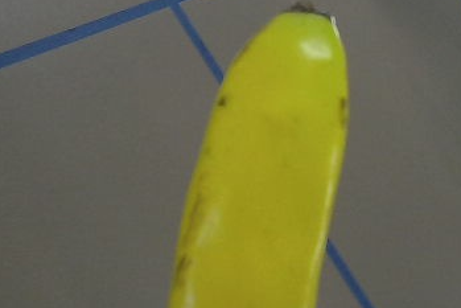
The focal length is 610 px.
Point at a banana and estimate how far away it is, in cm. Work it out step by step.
Pixel: (262, 194)
Edges: (188, 197), (329, 218)
Size in the image = √((329 − 188)² + (218 − 197)²) = 143 px
Real size ≈ 3.1 cm
Distance = focal length × real size ÷ size in the image = 610 × 3.1 ÷ 143 = 13.2 cm
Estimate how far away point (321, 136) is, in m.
0.136
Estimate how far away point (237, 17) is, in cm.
52.7
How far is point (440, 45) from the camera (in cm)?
65.9
